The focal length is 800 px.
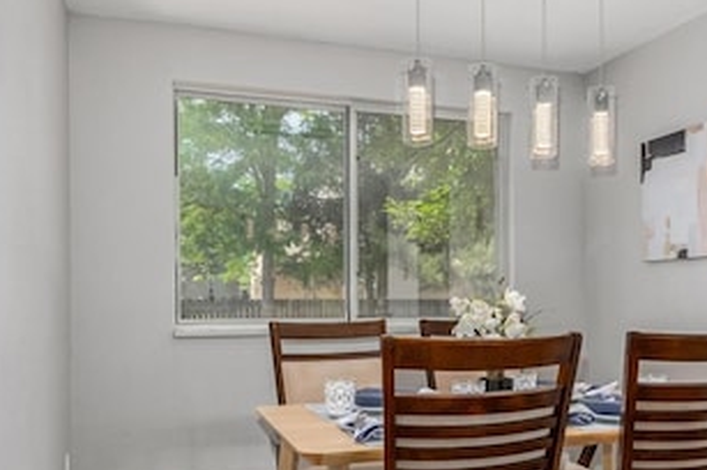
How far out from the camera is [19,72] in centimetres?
241

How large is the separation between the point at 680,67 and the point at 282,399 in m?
2.47

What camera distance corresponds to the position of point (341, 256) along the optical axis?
4.35 meters

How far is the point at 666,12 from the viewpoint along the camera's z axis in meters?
3.71

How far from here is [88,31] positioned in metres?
4.03

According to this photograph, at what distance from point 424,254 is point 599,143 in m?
1.82

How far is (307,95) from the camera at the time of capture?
14.1ft

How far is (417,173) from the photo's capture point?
4.49 meters

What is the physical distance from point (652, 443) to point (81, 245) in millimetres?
2893

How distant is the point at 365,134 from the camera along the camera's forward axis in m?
4.44

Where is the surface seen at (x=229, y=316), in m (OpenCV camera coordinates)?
(-0.62, 0.43, 4.17)

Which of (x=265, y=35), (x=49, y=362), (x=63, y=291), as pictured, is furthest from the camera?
(x=265, y=35)

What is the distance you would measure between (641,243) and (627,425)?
2353 millimetres

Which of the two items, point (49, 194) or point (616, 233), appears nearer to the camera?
point (49, 194)

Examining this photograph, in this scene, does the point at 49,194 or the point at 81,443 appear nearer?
the point at 49,194

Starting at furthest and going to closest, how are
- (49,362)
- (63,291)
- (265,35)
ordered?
(265,35) > (63,291) > (49,362)

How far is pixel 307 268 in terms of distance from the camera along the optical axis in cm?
429

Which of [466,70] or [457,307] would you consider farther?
[466,70]

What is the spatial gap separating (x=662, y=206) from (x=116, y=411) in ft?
9.23

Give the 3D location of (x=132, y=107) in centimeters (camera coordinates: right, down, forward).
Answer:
(-103, -59, 404)

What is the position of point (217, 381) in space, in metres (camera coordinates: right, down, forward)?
(-0.67, 0.73, 4.03)

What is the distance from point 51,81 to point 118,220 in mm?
894

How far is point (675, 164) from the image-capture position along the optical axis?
3.75m
